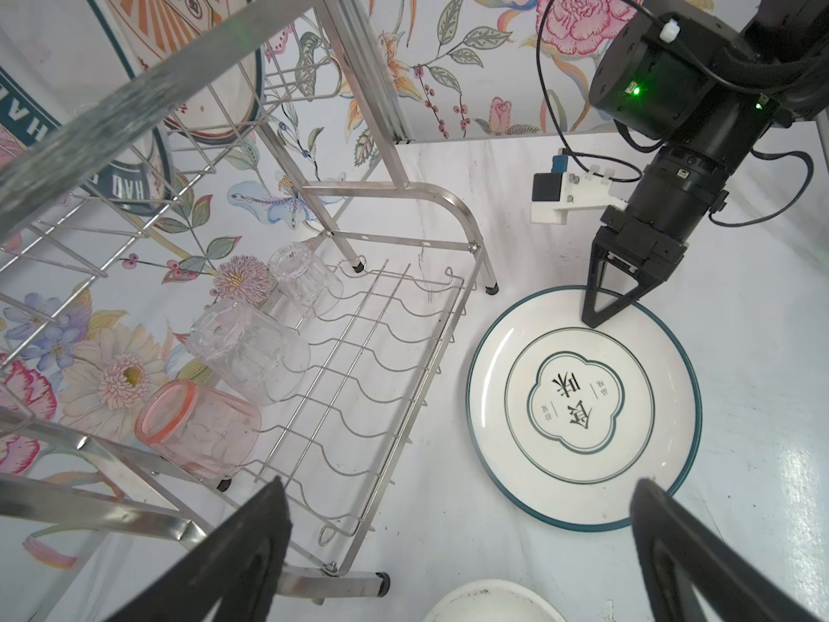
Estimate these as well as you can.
Query: please estimate depth for the white plate near x=581, y=400
Don't use digits.
Result: Thirty-four centimetres.
Query: In order to align with the white plate near x=581, y=400, should the arm translate left or right?
Result: Right.
